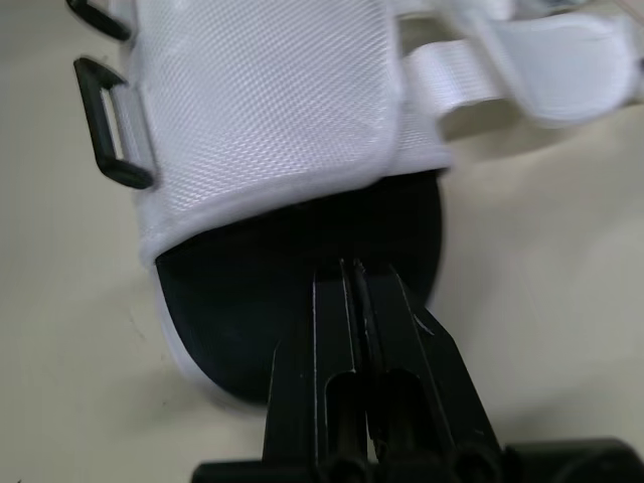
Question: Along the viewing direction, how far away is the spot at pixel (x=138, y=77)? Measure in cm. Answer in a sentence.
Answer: Seen from the camera, the spot at pixel (x=138, y=77) lies at a depth of 10.7 cm.

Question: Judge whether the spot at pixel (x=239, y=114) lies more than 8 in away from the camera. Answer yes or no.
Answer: no

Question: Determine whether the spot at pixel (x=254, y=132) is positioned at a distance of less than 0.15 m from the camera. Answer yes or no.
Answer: yes

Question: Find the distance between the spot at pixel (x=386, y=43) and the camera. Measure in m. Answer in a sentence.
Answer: The spot at pixel (x=386, y=43) lies at roughly 0.102 m from the camera.

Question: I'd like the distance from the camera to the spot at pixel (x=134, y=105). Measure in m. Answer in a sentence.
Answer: The spot at pixel (x=134, y=105) lies at roughly 0.102 m from the camera.

